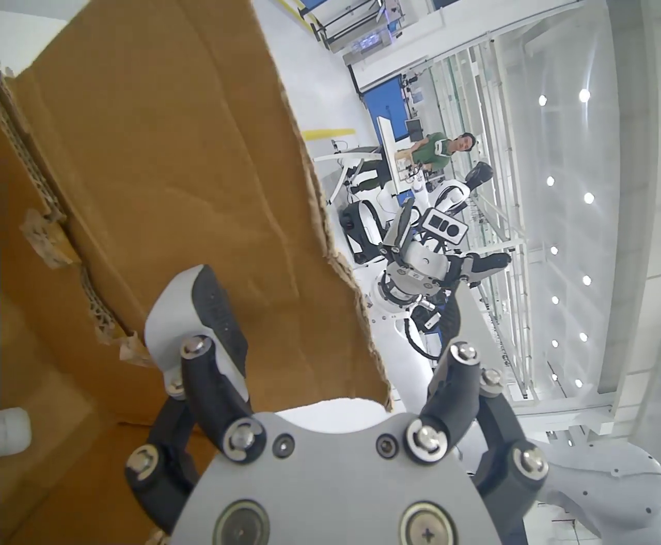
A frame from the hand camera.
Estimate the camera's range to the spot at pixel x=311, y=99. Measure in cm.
About 272.3 cm.
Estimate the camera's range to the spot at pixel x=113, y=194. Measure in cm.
About 10.7 cm.
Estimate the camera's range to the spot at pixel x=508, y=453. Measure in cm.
About 6.3 cm.
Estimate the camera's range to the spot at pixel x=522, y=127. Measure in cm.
About 454.2 cm.
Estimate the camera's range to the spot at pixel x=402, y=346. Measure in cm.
About 40.2 cm.
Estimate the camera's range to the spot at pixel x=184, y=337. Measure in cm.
About 8.2 cm.
